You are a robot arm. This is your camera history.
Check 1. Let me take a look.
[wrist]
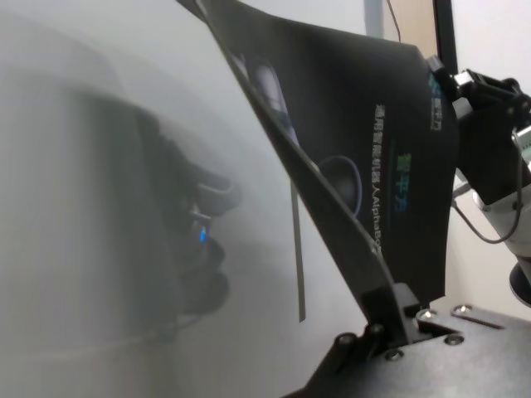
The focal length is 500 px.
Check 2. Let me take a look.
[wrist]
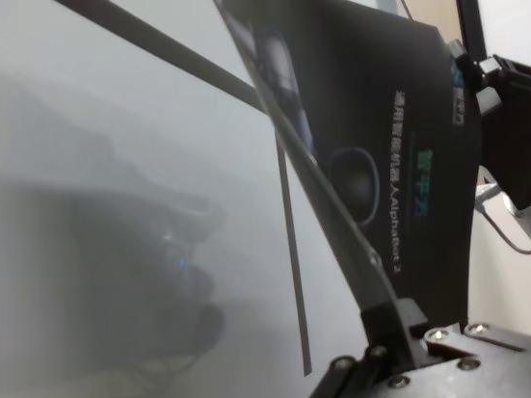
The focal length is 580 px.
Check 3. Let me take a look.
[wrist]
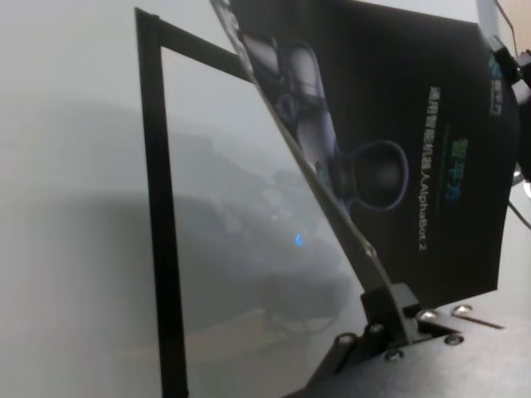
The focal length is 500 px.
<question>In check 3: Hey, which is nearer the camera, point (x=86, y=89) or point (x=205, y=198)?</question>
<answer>Point (x=86, y=89)</answer>
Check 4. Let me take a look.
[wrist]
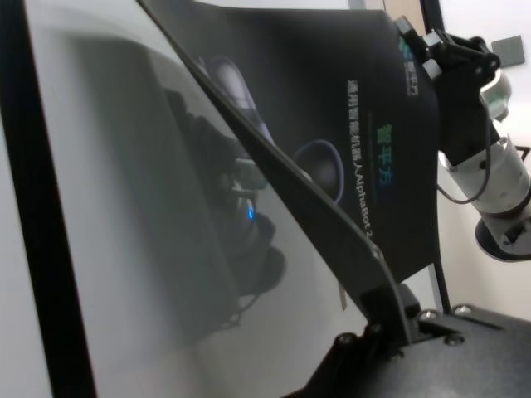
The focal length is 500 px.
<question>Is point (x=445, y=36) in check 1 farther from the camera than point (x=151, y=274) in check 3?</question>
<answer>Yes</answer>
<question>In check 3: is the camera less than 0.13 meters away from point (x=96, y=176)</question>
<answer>No</answer>
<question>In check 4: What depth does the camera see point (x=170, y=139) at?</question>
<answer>0.23 meters</answer>
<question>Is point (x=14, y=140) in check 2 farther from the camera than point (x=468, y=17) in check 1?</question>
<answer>No</answer>
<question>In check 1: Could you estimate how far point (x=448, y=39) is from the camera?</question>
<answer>1.82 meters</answer>
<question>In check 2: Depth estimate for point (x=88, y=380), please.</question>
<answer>0.23 meters</answer>
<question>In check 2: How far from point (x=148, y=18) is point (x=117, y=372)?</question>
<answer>0.18 meters</answer>
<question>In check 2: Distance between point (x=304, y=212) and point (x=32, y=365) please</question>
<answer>0.32 meters</answer>
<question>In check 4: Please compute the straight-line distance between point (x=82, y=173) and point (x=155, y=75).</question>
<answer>0.07 meters</answer>
